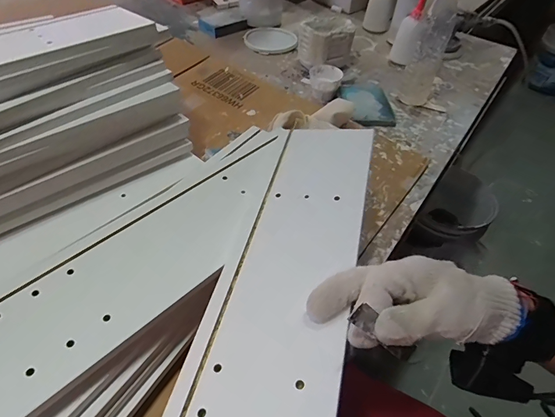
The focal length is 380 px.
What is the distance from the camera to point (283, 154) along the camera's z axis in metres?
0.46

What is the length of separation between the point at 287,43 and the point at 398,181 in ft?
1.59

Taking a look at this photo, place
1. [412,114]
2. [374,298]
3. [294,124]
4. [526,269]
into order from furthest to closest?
[526,269] → [412,114] → [294,124] → [374,298]

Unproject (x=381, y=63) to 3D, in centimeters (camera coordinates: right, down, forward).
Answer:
(23.9, -33.3, 86.7)

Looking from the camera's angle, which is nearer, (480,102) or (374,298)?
(374,298)

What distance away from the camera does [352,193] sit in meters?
0.39

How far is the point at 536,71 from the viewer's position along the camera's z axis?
232.1 centimetres

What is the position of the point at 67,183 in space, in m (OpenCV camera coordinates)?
(-0.271, -0.033, 0.487)

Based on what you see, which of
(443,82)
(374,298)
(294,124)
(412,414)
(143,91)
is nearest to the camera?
(374,298)

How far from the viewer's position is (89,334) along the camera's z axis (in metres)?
0.31

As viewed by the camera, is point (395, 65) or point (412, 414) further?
point (395, 65)

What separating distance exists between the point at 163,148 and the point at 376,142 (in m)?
0.35

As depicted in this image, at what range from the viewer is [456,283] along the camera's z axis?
0.28 m

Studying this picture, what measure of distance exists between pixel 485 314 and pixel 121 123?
1.555 feet

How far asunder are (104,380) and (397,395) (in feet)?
1.11

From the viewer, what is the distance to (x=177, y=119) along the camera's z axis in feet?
1.80

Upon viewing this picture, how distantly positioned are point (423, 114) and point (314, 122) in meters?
0.27

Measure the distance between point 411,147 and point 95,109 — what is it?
19.68 inches

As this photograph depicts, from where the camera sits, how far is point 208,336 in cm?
30.7

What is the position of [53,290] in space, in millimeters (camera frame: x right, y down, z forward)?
(-201, 73, 338)

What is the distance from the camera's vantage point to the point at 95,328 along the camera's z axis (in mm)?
318

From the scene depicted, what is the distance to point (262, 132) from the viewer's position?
0.55 meters

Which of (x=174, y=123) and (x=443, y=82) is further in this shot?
(x=443, y=82)
